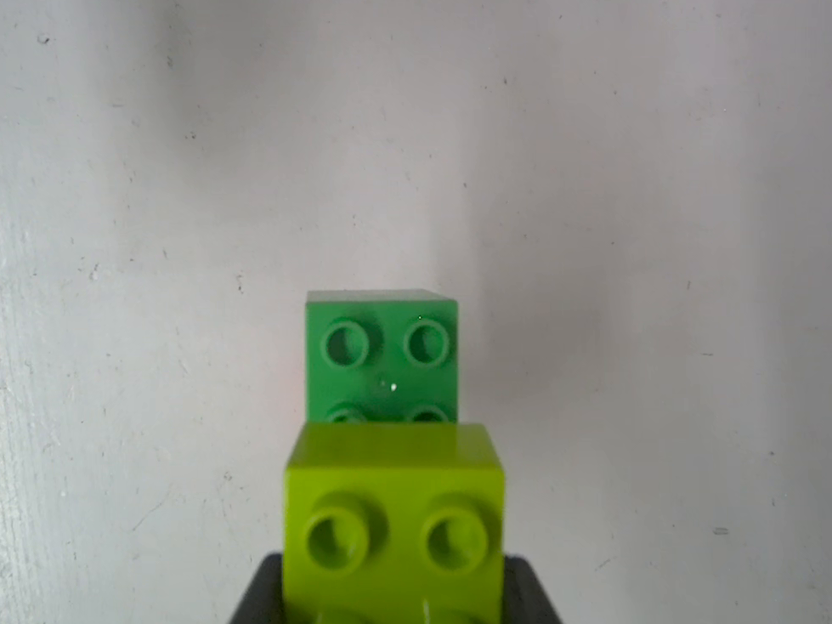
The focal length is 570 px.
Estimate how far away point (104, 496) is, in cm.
23.8
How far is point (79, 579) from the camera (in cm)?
23.7
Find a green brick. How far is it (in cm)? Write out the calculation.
Pixel: (395, 493)
Opposite edges: (284, 601), (500, 601)
Size in the image = 500 - 284 = 216 px
Physical size: about 3.0 cm
Distance = focal length * physical size / size in the image = 570 * 3.0 / 216 = 7.9 cm
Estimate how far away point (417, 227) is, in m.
0.257
